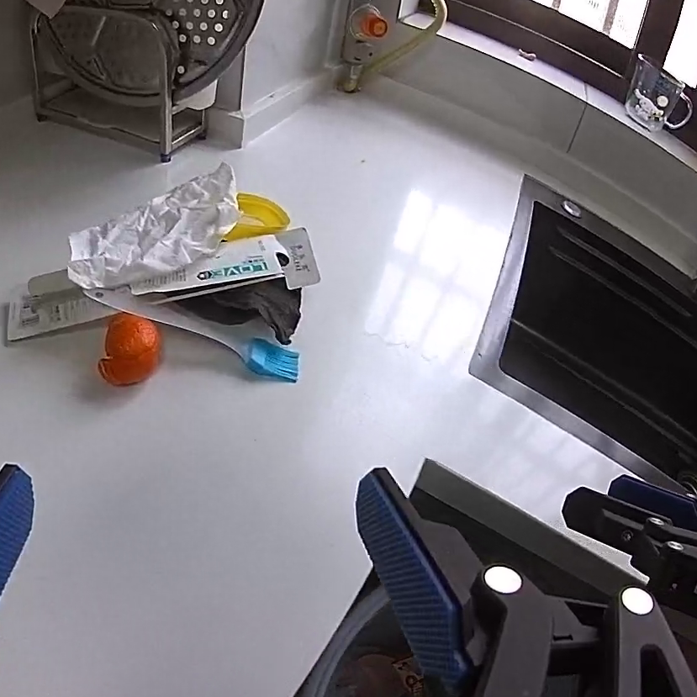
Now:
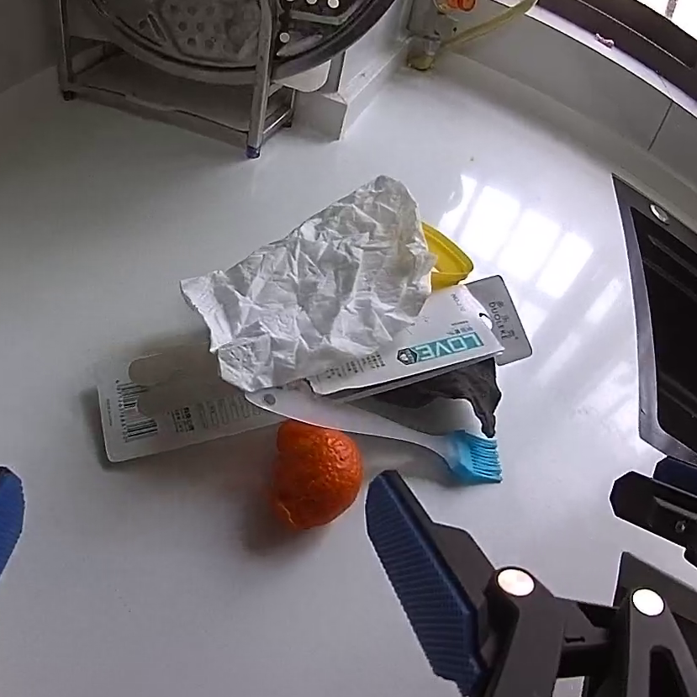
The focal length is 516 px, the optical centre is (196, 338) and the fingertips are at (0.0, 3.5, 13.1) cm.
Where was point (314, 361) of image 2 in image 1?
[131, 272]
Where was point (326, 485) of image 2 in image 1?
[127, 348]
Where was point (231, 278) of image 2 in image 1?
[101, 230]
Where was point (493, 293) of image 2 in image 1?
[296, 240]
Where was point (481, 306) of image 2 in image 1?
[282, 248]
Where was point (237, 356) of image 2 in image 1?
[80, 266]
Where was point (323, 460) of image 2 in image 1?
[127, 332]
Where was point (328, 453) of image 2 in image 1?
[131, 328]
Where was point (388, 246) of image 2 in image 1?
[208, 207]
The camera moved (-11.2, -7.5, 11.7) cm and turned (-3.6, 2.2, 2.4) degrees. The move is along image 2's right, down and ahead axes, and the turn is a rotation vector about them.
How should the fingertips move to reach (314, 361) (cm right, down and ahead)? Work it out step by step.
In image 1: (131, 272)
Lens distortion: small
Corrected for the turn = (131, 272) rotated by (3.6, -2.2, -2.4) degrees = (107, 242)
Disparity in x = 107 - 314 = -207 px
Pixels from centre = 107 - 196 = -89 px
Depth = (focal length * move right - pixels from centre * move ahead) / disparity = (516 * (-11.2) - (-89) * 11.7) / (-207) = (-5779.2 - (-1041.3)) / (-207) = -4737.9 / (-207) = 22.9 cm
Right of the camera ~ 5.4 cm
Down from the camera ~ 1.0 cm
From the fingertips = (right, down, depth) - fingertips = (5.4, 1.0, 22.9) - (0.0, 3.5, 13.1) = (5.4, -2.5, 9.8) cm
Would closing now pinch that exact spot? no
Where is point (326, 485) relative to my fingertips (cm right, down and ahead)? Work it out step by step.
In image 1: (127, 348)
Lens distortion: small
Corrected for the turn = (127, 348) rotated by (3.6, -2.2, -2.4) degrees = (106, 319)
Disparity in x = 106 - 326 = -220 px
Pixels from centre = 106 - 196 = -90 px
Depth = (focal length * move right - pixels from centre * move ahead) / disparity = (516 * (-11.2) - (-90) * 11.7) / (-220) = (-5779.2 - (-1053)) / (-220) = -4726.2 / (-220) = 21.5 cm
Right of the camera ~ 5.7 cm
Down from the camera ~ 6.5 cm
From the fingertips = (right, down, depth) - fingertips = (5.7, 6.5, 21.5) - (0.0, 3.5, 13.1) = (5.7, 3.0, 8.4) cm
Would closing now pinch that exact spot? no
